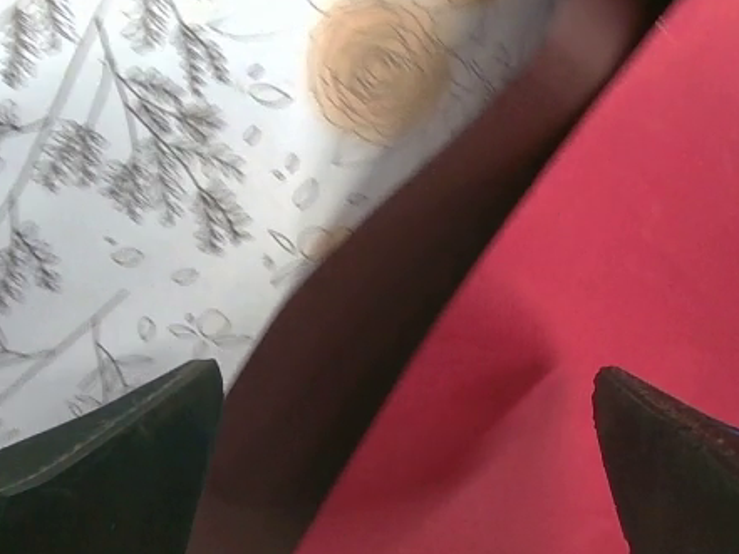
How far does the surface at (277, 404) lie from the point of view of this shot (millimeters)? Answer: 195 mm
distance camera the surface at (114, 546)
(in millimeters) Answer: 99 mm
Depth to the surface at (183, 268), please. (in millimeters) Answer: 182 mm
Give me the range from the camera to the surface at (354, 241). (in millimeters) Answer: 184 mm
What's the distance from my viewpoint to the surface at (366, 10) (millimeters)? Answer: 176 mm
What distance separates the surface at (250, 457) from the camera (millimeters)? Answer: 198 mm
